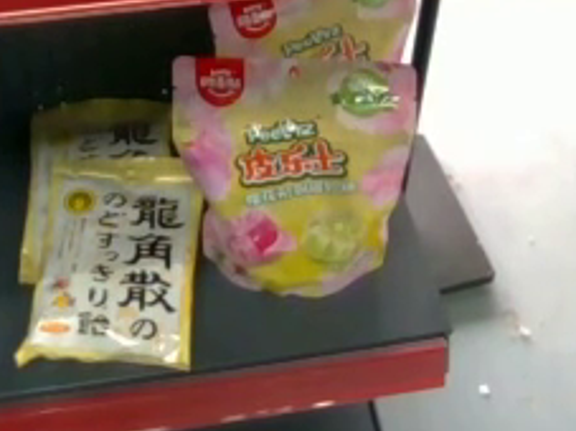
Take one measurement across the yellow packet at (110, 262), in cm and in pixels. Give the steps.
Actual size ≈ 12.1 cm
Opposite edges: (49, 257), (193, 269)
Size in pixels = √((193 − 49)² + (269 − 257)²) = 144 px
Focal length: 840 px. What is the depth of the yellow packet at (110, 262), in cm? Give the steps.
Depth = focal length × actual size ÷ size in pixels = 840 × 12.1 ÷ 144 = 70.6 cm
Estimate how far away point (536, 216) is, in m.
1.372
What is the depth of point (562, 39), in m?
1.638
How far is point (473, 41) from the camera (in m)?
1.628
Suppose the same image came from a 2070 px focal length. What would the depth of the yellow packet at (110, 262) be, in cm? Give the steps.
Depth = focal length × actual size ÷ size in pixels = 2070 × 12.1 ÷ 144 = 173.9 cm
